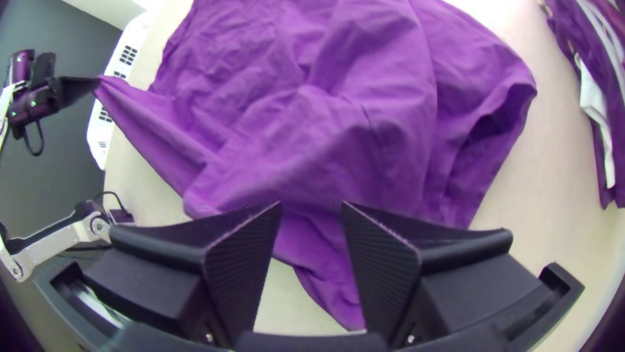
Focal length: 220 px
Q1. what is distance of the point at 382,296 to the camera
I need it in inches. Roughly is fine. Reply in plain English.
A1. The distance between the lens and the point at 382,296 is 2 in.

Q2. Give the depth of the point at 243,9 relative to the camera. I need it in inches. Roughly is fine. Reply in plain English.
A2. In camera coordinates, the point at 243,9 has a depth of 12 in.

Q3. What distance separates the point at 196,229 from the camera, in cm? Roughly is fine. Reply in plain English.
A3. The point at 196,229 sits 5 cm from the camera.

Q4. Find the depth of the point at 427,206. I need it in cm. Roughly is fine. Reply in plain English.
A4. Seen from the camera, the point at 427,206 lies at a depth of 17 cm.

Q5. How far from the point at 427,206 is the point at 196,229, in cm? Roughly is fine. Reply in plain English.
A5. The estimated distance from the point at 427,206 to the point at 196,229 is 18 cm.

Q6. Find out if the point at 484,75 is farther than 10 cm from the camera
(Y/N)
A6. Y

